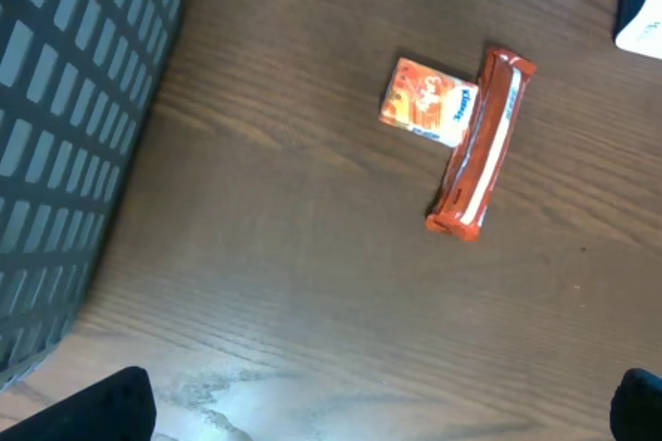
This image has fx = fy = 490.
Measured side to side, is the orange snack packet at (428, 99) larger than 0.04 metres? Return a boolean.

True

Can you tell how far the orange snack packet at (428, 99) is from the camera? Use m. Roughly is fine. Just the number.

0.42

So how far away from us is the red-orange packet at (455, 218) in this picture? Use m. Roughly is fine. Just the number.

0.42

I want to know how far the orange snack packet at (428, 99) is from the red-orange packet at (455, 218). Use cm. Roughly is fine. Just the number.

11

